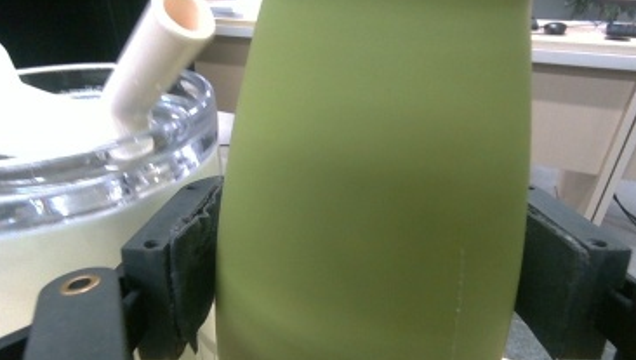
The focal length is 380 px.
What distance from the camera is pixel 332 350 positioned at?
2.62 inches

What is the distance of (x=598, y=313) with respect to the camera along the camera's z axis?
0.230ft

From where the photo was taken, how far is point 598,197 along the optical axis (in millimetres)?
1279

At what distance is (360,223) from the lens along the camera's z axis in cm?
6.1

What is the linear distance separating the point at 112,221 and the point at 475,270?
9.1cm

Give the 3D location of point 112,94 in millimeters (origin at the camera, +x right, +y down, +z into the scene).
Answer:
(-55, -23, 99)

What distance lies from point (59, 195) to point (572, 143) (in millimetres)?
1475

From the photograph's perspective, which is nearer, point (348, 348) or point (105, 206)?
point (348, 348)

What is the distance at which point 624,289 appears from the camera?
7.0cm

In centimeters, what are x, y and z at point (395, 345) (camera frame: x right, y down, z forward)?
(1.3, 2.8, 6.5)

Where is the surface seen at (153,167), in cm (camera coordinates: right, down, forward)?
(-4.4, -0.3, 10.2)

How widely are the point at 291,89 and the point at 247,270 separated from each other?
0.034m

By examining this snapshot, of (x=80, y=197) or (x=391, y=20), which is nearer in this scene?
(x=391, y=20)

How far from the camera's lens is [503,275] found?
67 mm

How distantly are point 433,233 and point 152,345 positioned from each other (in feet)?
0.188

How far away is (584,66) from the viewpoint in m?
1.101

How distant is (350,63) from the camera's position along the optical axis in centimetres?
5.7

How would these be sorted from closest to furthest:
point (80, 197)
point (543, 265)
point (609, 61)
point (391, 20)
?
point (391, 20), point (543, 265), point (80, 197), point (609, 61)

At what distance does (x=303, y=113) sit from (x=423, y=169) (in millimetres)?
21

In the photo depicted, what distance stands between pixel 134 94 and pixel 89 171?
23mm

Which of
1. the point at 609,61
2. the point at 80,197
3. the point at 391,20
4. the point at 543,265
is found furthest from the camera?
the point at 609,61

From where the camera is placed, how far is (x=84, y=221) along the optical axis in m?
0.099

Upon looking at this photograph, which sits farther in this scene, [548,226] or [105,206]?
[105,206]
